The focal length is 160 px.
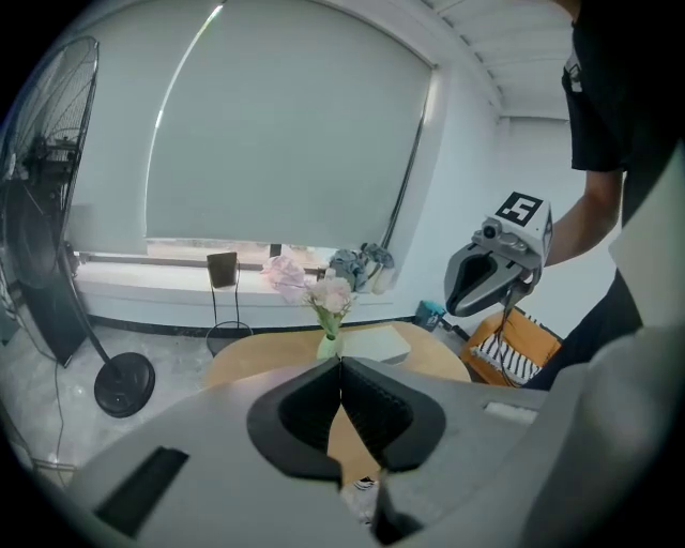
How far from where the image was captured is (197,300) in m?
0.75

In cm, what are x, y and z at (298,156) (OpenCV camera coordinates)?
(-25.8, -72.4, 83.5)

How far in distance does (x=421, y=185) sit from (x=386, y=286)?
0.84 metres

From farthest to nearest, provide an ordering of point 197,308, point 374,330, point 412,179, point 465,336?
point 465,336
point 412,179
point 197,308
point 374,330

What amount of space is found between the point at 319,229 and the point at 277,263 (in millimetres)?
374

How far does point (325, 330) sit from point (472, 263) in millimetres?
375

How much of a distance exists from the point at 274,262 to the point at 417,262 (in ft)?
3.71

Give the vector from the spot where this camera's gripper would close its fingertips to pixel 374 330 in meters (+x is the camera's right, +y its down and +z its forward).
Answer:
(0.122, 0.158, 0.494)

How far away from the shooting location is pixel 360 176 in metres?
1.04

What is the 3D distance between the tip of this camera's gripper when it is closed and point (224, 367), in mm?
494

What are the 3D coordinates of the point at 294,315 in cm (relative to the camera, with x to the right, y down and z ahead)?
(-31.3, 27.0, 106.8)

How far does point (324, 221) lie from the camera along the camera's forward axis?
3.613 feet

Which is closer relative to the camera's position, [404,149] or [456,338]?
[404,149]

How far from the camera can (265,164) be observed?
0.79m

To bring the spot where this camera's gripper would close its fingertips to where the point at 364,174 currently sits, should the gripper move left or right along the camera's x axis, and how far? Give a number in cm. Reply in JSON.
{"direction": "right", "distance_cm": 16.3}

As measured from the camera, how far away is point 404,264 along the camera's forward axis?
1246 millimetres

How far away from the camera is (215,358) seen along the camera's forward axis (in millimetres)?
395

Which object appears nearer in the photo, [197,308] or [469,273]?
[469,273]

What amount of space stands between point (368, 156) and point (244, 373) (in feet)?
4.50

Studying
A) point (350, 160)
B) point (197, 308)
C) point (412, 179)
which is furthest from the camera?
point (412, 179)

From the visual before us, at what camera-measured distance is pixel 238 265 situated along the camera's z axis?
3.382 ft

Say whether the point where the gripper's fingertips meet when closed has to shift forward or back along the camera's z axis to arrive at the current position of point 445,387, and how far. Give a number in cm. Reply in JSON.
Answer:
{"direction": "back", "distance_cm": 5.4}

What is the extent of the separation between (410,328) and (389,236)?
0.85 metres

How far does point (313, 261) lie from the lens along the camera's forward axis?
1.40 meters

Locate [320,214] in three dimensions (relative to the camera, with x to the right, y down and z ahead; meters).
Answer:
(-0.138, -0.422, 1.066)

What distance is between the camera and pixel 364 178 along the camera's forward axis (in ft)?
3.48
